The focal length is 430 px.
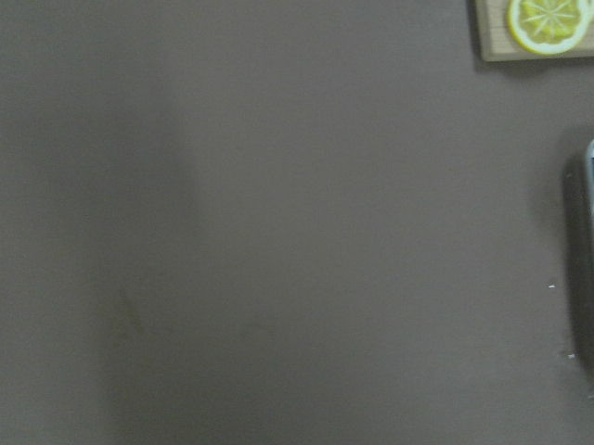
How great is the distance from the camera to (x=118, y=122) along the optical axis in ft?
1.082

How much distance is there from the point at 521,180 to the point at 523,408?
0.182 meters

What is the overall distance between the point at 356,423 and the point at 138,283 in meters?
0.202

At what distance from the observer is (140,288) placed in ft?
1.087

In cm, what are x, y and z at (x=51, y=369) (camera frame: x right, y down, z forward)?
(-18.8, 11.1, 32.9)

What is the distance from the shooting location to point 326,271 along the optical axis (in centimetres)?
33.7

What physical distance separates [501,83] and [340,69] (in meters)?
0.129

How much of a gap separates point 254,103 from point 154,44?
8.8cm

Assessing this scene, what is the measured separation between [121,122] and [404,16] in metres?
0.235

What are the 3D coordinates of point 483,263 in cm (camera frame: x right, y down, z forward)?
(14.7, 3.1, 34.2)

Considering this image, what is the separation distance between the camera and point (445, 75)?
340 millimetres

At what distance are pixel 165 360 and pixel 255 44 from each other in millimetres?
253

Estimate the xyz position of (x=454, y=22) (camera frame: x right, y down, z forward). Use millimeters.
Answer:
(123, -159, 339)

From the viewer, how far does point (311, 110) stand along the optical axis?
336 millimetres

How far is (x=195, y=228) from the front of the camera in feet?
1.091

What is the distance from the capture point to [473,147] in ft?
1.118

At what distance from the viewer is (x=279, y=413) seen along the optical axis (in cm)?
33.7

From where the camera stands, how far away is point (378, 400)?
1.113 feet
